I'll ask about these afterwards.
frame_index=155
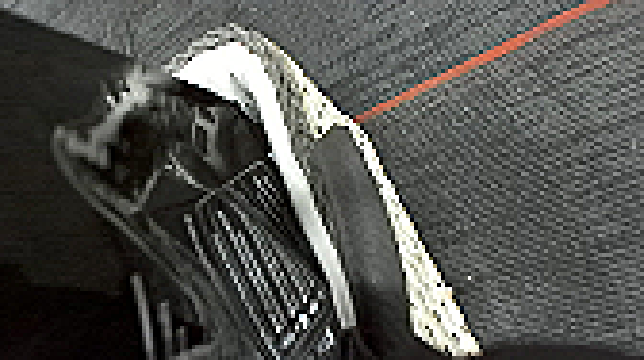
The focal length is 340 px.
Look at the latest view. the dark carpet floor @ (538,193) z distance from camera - 252 mm
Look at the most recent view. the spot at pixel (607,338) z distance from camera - 222 mm
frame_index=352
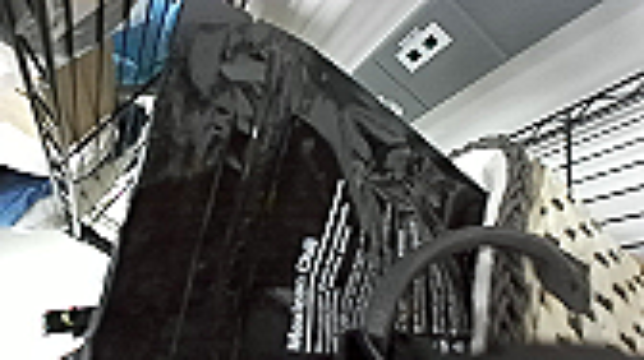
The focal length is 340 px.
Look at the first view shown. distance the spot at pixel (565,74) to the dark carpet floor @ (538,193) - 94 mm
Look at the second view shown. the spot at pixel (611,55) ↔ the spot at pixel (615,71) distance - 27 mm
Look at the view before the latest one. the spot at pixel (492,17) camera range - 282 mm
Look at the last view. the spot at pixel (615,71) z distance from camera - 423 mm
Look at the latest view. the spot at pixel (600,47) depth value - 401 mm
